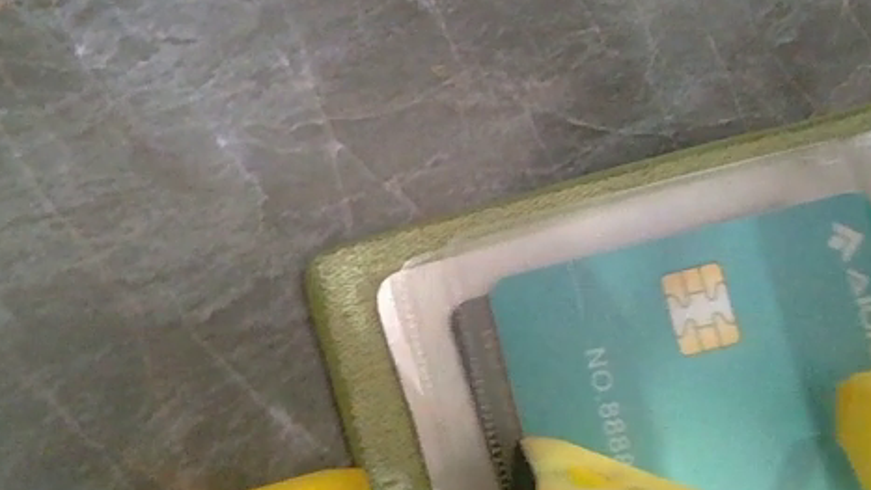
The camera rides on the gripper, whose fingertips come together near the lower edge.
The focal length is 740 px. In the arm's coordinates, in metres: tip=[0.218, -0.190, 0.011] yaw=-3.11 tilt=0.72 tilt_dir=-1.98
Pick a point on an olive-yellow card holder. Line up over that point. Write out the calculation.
Olive-yellow card holder: pixel (345, 321)
Going straight down, the gripper lands at: (440, 478)
Gap right in the image ≈ -0.012 m
Gap up in the image ≈ 0.020 m
Image right, in the arm's axes = (cos(yaw), sin(yaw)) = (cos(-3.11), sin(-3.11)) = (-1.000, -0.032)
Image up, in the arm's axes = (-sin(yaw), cos(yaw)) = (0.032, -1.000)
Move = gap right × image right + gap up × image up = -0.012 × (-1.000, -0.032) + 0.020 × (0.032, -1.000) = (0.013, -0.020) m
New position = tip + move = (0.218, -0.190) + (0.013, -0.020) = (0.231, -0.210) m
Distance to move = √(0.013² + (-0.020)²) = 0.024 m
Already lined up (within 0.02 m)? 0.024 ≥ 0.02, so no
